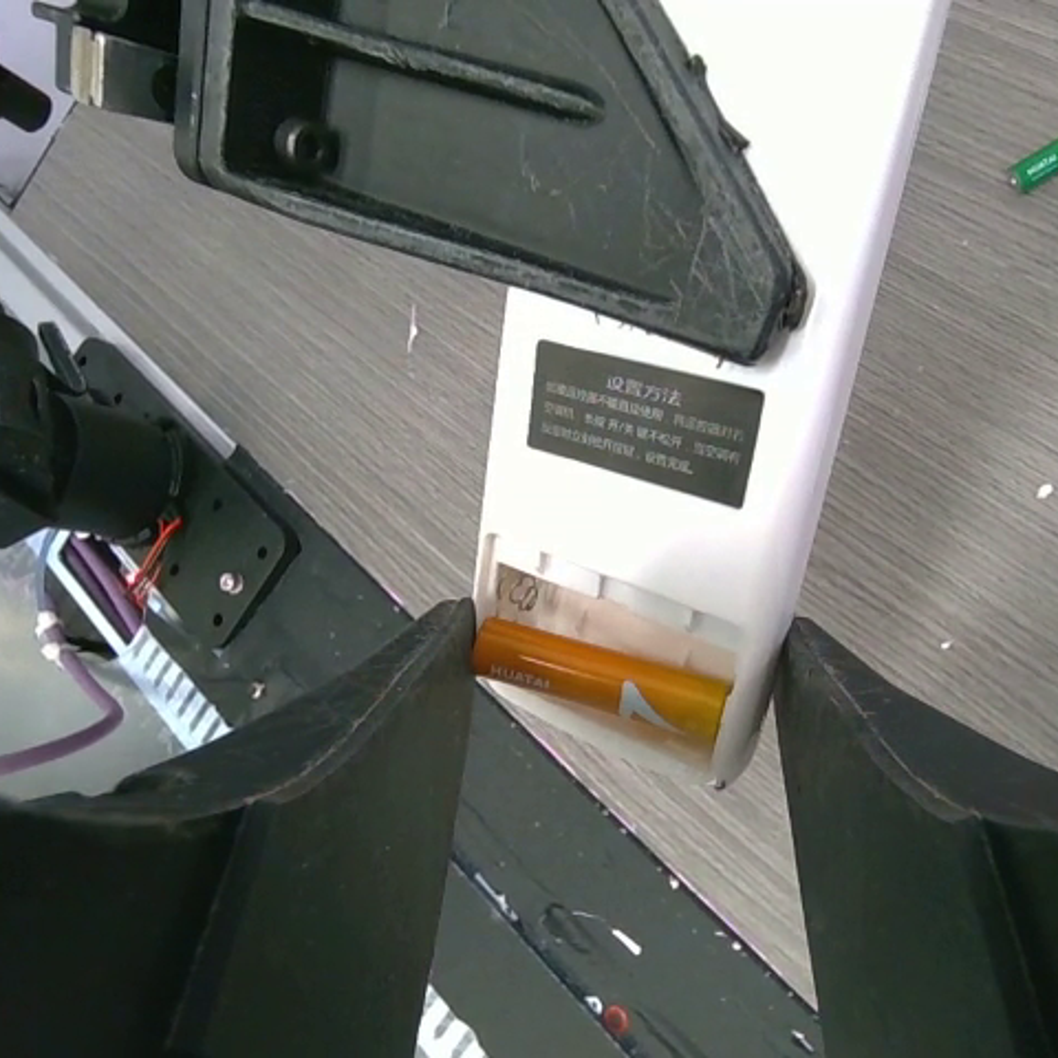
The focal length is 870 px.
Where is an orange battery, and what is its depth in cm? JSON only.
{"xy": [673, 699], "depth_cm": 13.0}
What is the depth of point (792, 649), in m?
0.130
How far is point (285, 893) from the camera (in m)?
0.069
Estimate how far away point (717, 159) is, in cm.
10.2
